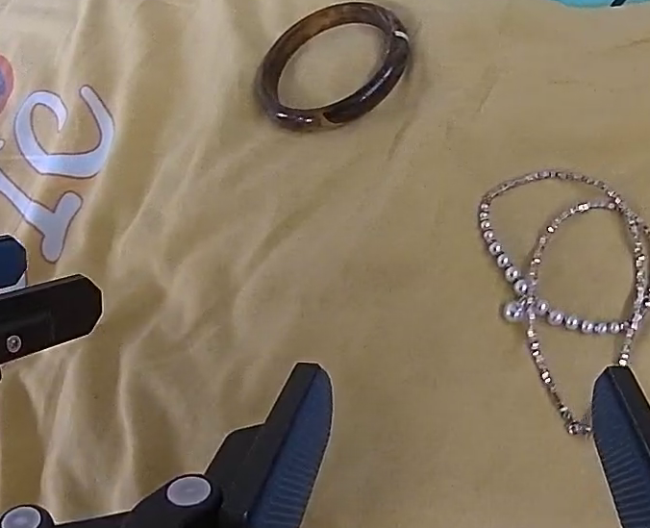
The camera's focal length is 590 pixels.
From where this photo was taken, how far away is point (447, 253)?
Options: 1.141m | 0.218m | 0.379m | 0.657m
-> 0.218m
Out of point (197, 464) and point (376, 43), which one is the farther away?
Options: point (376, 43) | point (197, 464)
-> point (376, 43)
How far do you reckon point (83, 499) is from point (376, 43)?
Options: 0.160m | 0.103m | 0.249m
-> 0.249m
